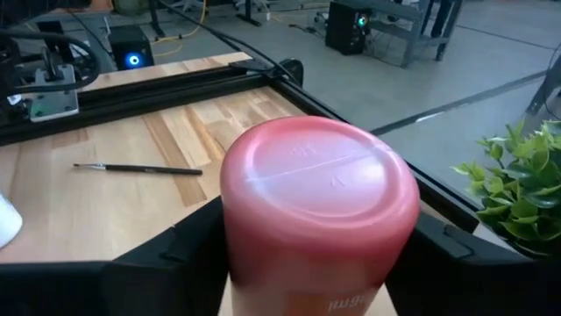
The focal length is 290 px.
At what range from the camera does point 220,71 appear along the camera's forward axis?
484 millimetres

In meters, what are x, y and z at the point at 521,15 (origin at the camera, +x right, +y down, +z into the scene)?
(3.768, -2.175, 4.410)

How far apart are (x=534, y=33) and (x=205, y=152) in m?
5.060

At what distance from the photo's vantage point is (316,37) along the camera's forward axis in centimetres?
361.1

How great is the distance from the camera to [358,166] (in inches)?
2.91

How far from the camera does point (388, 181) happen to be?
0.070m

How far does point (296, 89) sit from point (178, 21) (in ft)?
13.809

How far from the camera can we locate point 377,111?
84.13 inches

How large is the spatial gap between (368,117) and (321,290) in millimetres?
2131

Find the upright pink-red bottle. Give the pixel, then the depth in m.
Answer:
(320, 211), 0.062 m

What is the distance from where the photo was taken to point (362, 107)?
2180mm

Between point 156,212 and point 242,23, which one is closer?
point 156,212

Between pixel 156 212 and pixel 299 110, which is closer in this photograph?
pixel 156 212

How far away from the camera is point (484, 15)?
4392mm

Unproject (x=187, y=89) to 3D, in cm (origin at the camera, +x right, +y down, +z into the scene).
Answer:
(-14.1, -9.9, 43.5)

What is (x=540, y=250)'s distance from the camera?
14.8 cm

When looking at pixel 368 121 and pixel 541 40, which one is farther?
pixel 541 40

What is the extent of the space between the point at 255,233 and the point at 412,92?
2.664 m
